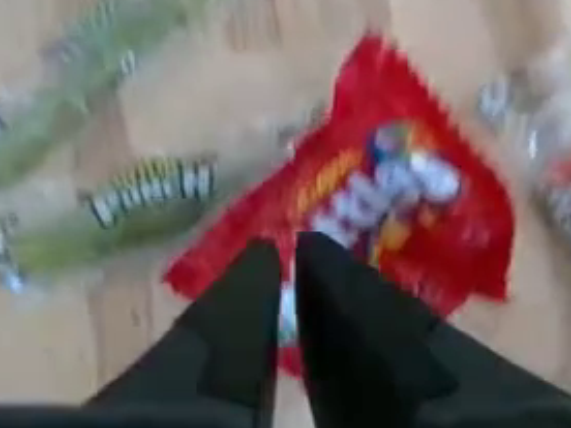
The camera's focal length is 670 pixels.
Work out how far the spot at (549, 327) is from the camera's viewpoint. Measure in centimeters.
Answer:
16.9 cm
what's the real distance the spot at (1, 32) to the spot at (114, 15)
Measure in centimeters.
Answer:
3.2 cm
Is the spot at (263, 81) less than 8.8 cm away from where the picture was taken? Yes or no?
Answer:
no
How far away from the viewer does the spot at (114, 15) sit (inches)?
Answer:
6.9 in
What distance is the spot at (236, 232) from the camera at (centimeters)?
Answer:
15.9 cm
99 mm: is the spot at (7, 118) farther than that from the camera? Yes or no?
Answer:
yes
